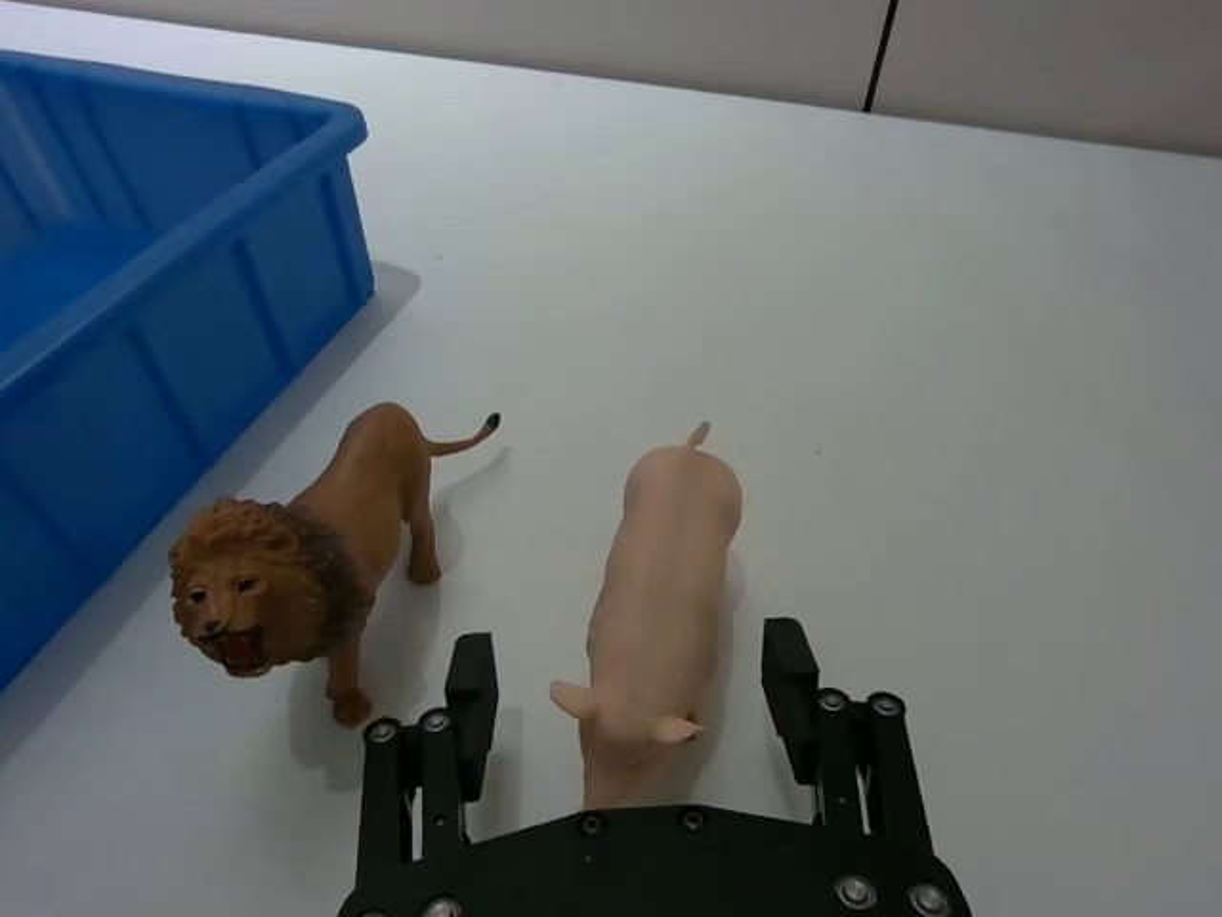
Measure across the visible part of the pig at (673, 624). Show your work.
True size ≈ 2.8 cm
Opposite edges: (598, 597), (718, 641)
Size in pixels = √((718 − 598)² + (641 − 597)²) = 128 px
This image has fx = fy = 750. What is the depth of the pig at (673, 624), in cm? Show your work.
Depth = focal length × true size ÷ size in pixels = 750 × 2.8 ÷ 128 = 16.4 cm
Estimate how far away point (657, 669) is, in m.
0.158
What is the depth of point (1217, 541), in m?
0.226
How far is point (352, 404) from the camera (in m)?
0.265
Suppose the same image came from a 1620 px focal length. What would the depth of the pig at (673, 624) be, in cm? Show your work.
Depth = focal length × true size ÷ size in pixels = 1620 × 2.8 ÷ 128 = 35.4 cm
